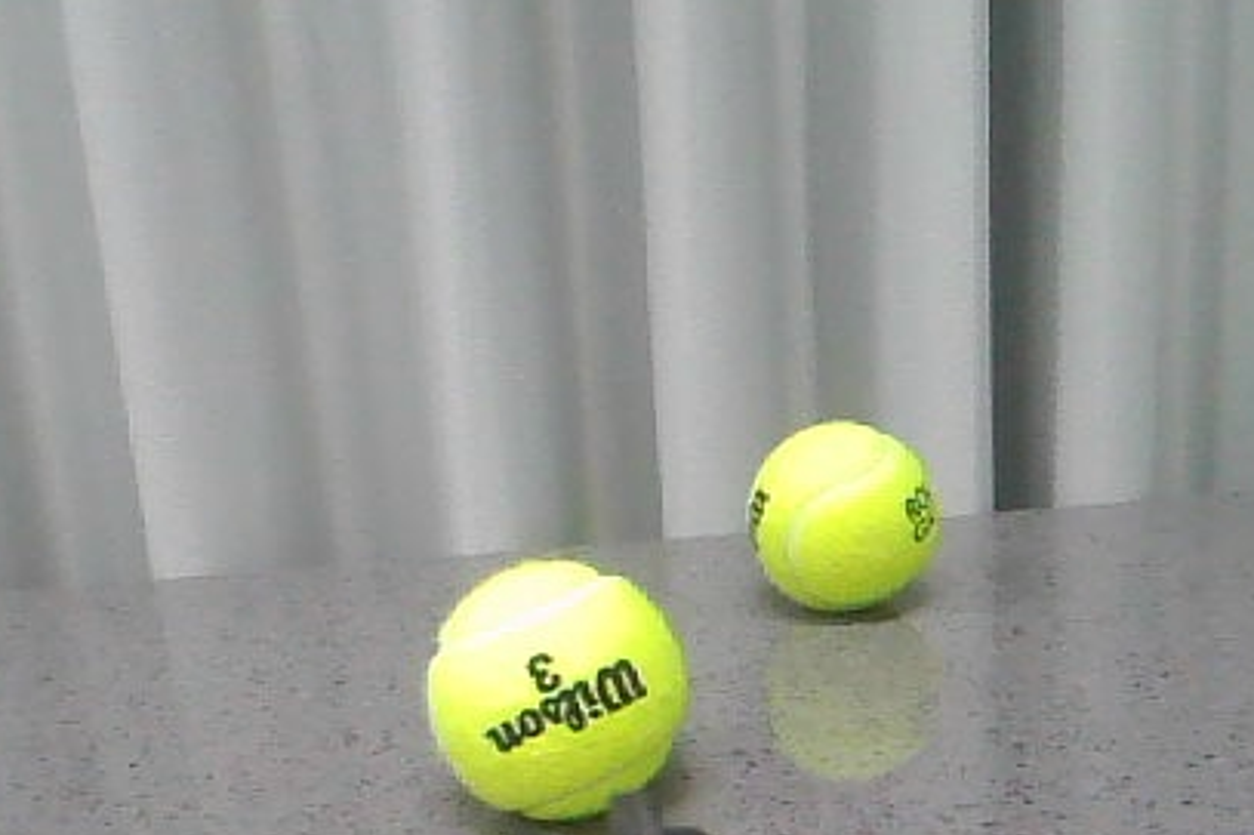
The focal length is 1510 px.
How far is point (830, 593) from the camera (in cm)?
53.4
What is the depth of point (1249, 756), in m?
0.41
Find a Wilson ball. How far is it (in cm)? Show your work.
Position in the image: (559, 688)
Endpoints: (436, 651), (678, 732)
Apparent span = sqrt((678 - 436)^2 + (732 - 651)^2) = 255 px
Real span: about 6.6 cm
Distance from the camera = focal length * real span / apparent span = 1510 * 6.6 / 255 = 39.1 cm
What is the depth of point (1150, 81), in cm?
62.5
